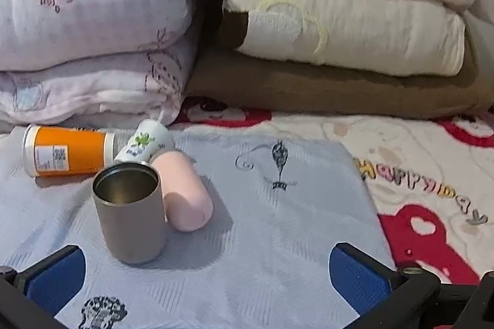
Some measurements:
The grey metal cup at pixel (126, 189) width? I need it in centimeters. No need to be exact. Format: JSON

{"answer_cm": 7}

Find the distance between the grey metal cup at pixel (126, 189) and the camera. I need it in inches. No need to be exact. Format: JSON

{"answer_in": 17}

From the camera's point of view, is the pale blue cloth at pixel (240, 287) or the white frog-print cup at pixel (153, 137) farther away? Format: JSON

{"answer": "white frog-print cup"}

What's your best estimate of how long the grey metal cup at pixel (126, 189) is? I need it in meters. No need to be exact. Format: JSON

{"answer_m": 0.12}

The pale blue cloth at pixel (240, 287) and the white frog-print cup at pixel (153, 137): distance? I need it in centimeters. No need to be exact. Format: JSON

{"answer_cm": 25}

